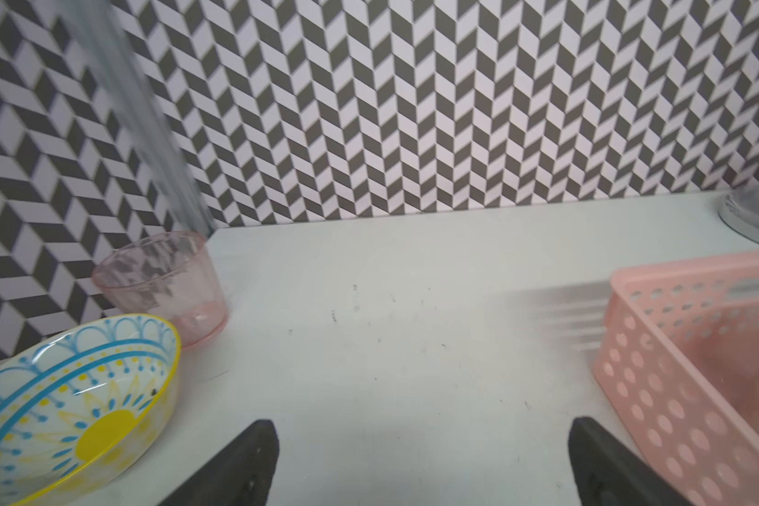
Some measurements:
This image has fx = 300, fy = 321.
1. Across and up/down, how far is the patterned bowl at x=52, y=425 from where the TCP is pointing (meters)?
Left 0.230 meters / down 0.097 meters
2. How far must you still advance to be level with the patterned bowl at x=52, y=425 (meters)?
0.067 meters
